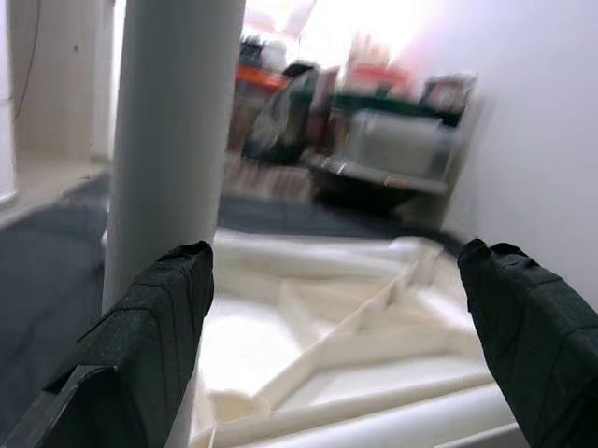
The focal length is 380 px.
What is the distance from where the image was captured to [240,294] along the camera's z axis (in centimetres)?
36.2

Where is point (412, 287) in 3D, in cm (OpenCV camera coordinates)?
(14.2, 8.8, 46.3)

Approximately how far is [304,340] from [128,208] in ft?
0.822

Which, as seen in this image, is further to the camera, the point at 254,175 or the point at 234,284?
the point at 254,175

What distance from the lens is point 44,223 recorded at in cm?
44.4

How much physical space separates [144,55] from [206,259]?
0.053 m

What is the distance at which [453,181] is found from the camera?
0.876 metres

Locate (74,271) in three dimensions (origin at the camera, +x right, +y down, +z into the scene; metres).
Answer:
(-0.221, 0.054, 0.368)

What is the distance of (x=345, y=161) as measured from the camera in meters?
0.865

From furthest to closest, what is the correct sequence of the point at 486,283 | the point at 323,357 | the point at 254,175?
the point at 254,175 > the point at 323,357 > the point at 486,283

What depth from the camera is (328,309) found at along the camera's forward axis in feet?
1.234

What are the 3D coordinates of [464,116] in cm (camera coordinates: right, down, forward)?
(37.3, -22.5, 83.4)

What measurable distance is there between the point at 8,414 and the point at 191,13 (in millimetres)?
255

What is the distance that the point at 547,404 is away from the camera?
2.72 inches

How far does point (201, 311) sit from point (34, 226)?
1.442ft

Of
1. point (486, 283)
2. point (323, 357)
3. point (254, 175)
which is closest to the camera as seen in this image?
point (486, 283)

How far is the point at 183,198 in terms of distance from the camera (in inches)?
4.02

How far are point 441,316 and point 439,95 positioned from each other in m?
0.721

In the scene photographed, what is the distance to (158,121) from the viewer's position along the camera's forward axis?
9.6 cm

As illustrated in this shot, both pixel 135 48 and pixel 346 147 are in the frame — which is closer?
pixel 135 48

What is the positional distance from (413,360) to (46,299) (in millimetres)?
325

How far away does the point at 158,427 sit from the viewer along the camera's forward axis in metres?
0.071

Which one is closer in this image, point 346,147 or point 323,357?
point 323,357
